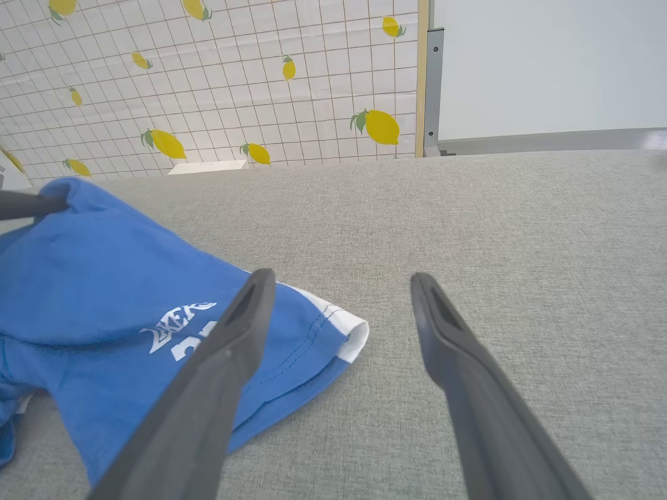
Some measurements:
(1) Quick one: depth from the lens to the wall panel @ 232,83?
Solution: 81.2 cm.
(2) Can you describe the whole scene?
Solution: A blue garment with white lettering lies partly bunched up on a flat grey surface, and a dark tool seems to be holding part of it at the left. Two grey gripper fingers reach in from the bottom of the view. Behind the surface are a white gridded backdrop with yellow lemons and a plain pale panel.
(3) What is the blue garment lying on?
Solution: A grey, fabric-like surface
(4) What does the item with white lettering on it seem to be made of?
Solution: It seems to be made of soft fabric.
